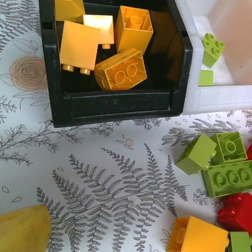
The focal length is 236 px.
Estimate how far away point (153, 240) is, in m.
0.209
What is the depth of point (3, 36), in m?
0.234
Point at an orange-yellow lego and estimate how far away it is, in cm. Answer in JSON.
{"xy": [199, 243], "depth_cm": 18.9}
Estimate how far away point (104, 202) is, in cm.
20.7
